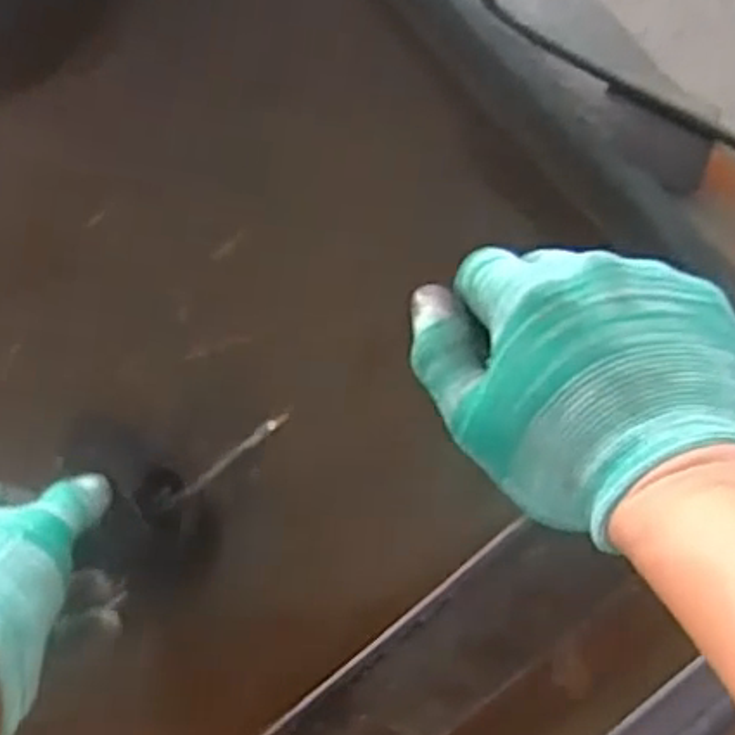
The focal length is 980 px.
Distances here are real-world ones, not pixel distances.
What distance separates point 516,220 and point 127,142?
0.252 m

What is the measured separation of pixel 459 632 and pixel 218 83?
1.279 ft

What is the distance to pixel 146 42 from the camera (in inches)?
24.41

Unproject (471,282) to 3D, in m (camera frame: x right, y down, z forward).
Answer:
(0.041, -0.033, 0.386)

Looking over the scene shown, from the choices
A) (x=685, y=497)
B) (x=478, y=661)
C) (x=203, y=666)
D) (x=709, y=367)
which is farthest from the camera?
(x=203, y=666)

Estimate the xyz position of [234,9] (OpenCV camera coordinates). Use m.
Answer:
(-0.083, -0.223, 0.628)

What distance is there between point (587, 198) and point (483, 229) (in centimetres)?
11.3

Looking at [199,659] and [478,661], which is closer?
[478,661]

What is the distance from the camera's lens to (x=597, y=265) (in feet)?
1.178

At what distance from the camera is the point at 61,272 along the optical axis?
632 millimetres

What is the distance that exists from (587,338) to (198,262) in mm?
358

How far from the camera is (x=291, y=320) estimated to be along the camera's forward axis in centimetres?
65.5

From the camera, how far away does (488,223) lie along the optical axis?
0.647 metres

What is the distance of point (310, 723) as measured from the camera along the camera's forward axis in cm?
42.4

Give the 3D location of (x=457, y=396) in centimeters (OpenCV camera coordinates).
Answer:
(3.4, 1.1, 37.1)

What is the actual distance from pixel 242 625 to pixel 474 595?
0.750ft

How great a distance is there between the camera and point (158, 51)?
0.622m

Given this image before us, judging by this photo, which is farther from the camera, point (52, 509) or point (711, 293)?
point (52, 509)

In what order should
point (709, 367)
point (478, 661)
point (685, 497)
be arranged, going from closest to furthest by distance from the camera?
point (685, 497) < point (709, 367) < point (478, 661)

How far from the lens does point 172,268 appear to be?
0.641 metres

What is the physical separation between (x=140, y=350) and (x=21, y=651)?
279mm

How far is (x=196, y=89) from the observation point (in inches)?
24.92

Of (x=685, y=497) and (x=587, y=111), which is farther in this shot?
(x=587, y=111)
